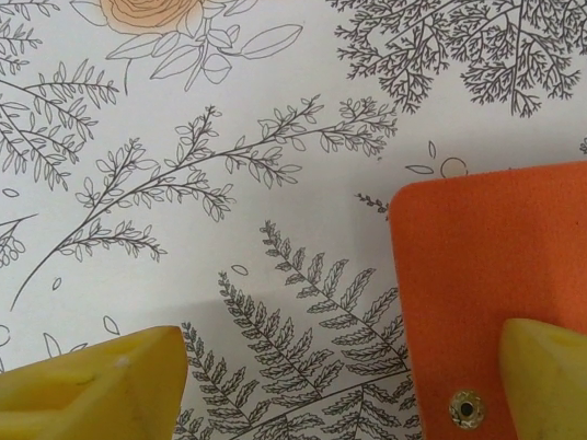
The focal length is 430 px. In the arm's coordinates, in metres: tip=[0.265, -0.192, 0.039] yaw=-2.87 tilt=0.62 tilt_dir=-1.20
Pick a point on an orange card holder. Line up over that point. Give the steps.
Orange card holder: at (556, 244)
Where the gripper would land: (347, 325)
Gap right in the image ≈ 0.052 m
Gap up in the image ≈ 0.021 m
Image right, in the arm's axes = (cos(yaw), sin(yaw)) = (cos(-2.87), sin(-2.87)) = (-0.963, -0.268)
Image up, in the arm's axes = (-sin(yaw), cos(yaw)) = (0.268, -0.963)
Move = gap right * image right + gap up * image up = 0.052 * (-0.963, -0.268) + 0.021 * (0.268, -0.963) = (-0.044, -0.034) m
Target = tip + move = (0.265, -0.192) + (-0.044, -0.034) = (0.221, -0.226) m
Length of the move = sqrt((-0.044)^2 + (-0.034)^2) = 0.056 m
Lined up before the move (within 0.02 m)? 0.056 >= 0.02, so no
